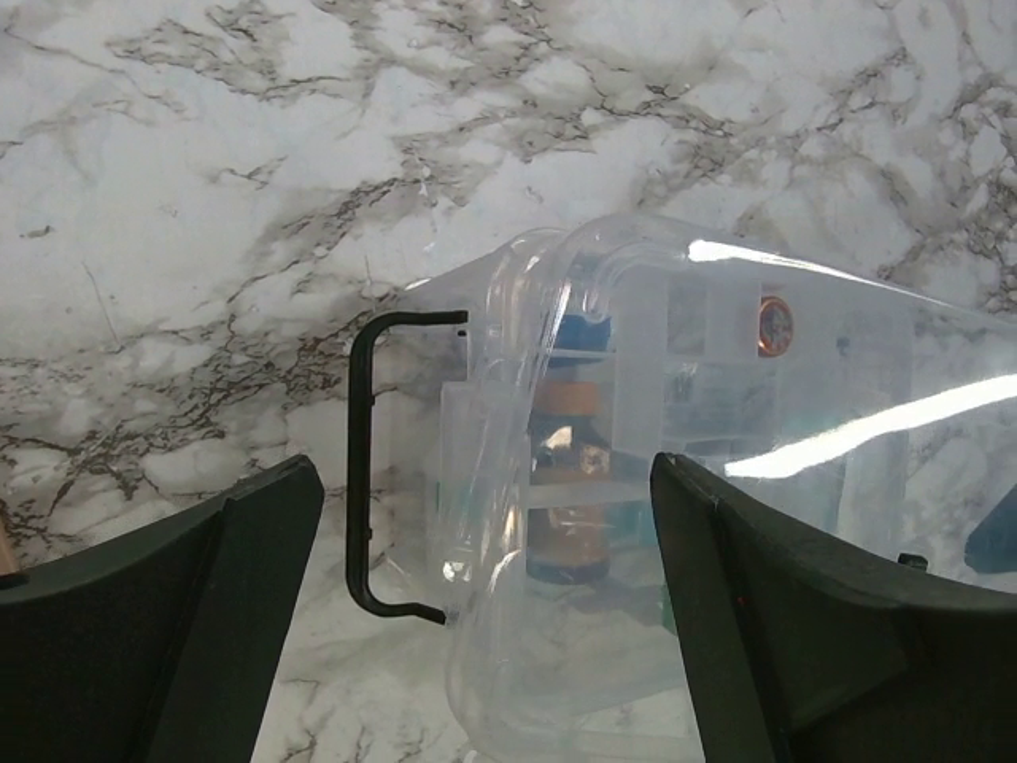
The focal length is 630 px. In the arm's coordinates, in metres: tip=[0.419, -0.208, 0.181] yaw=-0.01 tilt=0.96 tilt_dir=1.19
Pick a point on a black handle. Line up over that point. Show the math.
Black handle: pixel (361, 477)
Spot straight below the gripper: (339, 427)
Offset right in the picture: about 0.010 m
Offset up in the picture: about -0.025 m
Picture right, in the arm's axes = (cos(yaw), sin(yaw)) = (cos(-0.01), sin(-0.01)) = (1.000, -0.010)
Picture up, in the arm's axes = (-sin(yaw), cos(yaw)) = (0.010, 1.000)
Move = offset right * picture right + offset up * picture up = 0.010 * (1.000, -0.010) + (-0.025) * (0.010, 1.000) = (0.010, -0.025) m
Target = tip + move = (0.419, -0.208) + (0.010, -0.025) = (0.429, -0.233) m
Length of the move = sqrt(0.010^2 + (-0.025)^2) = 0.027 m
Lined up before moving (within 0.02 m)? 0.027 >= 0.02, so no
